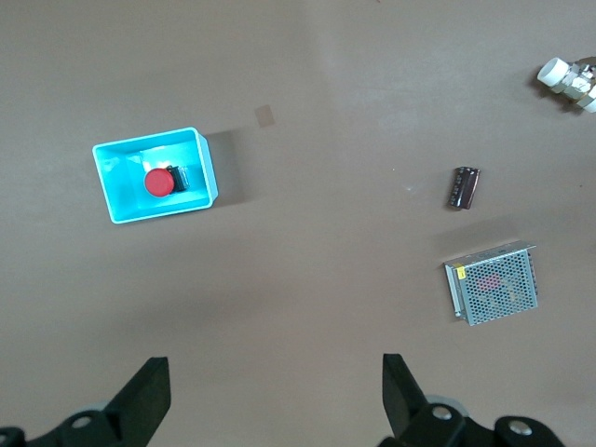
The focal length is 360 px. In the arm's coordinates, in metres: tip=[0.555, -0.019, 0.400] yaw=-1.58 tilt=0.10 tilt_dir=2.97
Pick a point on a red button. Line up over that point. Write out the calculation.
Red button: pixel (159, 182)
Spot straight below the gripper: (298, 218)
Error right in the image ≈ -0.182 m
Error up in the image ≈ 0.065 m
Image right, in the arm's axes = (cos(yaw), sin(yaw)) = (cos(-1.58), sin(-1.58)) = (-0.009, -1.000)
Image up, in the arm's axes = (-sin(yaw), cos(yaw)) = (1.000, -0.009)
Move = error right × image right + error up × image up = -0.182 × (-0.009, -1.000) + 0.065 × (1.000, -0.009) = (0.067, 0.181) m
Goal = tip + move = (0.555, -0.019) + (0.067, 0.181) = (0.622, 0.162) m
Length of the move = √(0.067² + 0.181²) = 0.193 m
Lined up before moving (within 0.02 m)? 0.193 ≥ 0.02, so no
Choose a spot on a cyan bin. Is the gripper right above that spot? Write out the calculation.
Cyan bin: pixel (114, 199)
Spot straight below the gripper: (298, 218)
Error right in the image ≈ -0.255 m
Error up in the image ≈ 0.041 m
Image right, in the arm's axes = (cos(yaw), sin(yaw)) = (cos(-1.58), sin(-1.58)) = (-0.009, -1.000)
Image up, in the arm's axes = (-sin(yaw), cos(yaw)) = (1.000, -0.009)
Move = error right × image right + error up × image up = -0.255 × (-0.009, -1.000) + 0.041 × (1.000, -0.009) = (0.043, 0.255) m
Goal = tip + move = (0.555, -0.019) + (0.043, 0.255) = (0.598, 0.236) m
Length of the move = √(0.043² + 0.255²) = 0.259 m
Lined up (within 0.02 m)? 0.259 ≥ 0.02, so no
